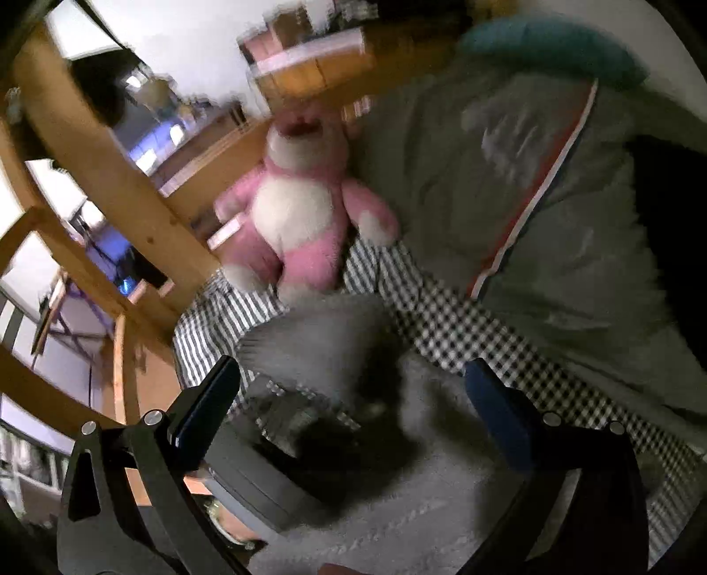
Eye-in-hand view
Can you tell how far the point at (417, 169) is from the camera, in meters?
0.325 meters or so.

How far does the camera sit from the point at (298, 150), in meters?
About 0.311 meters.

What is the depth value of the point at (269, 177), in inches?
Approximately 13.6 inches.

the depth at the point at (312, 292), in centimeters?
It's roughly 34.5 centimeters from the lens.

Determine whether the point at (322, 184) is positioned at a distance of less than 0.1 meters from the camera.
no

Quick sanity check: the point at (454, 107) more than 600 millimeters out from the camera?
no

